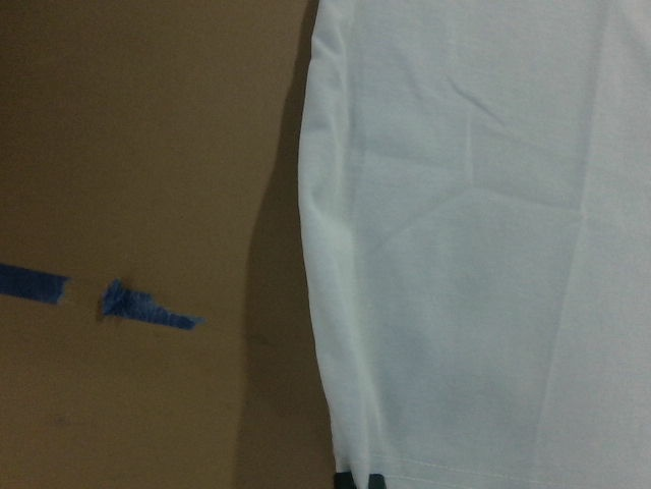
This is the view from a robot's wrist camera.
- In this photo, does the spot at (258, 355) lie less than 10 cm from the point the shot was taken from? Reply YES or NO.
- NO.
- distance camera the spot at (267, 453)
(Unit: cm)
- Approximately 18.3 cm.
- Guess how far the spot at (129, 26) is from the lens. (Unit: cm)
- Approximately 17.6 cm.
- Which is the more faraway one, the spot at (540, 226) or the spot at (151, 61)?
- The spot at (540, 226).
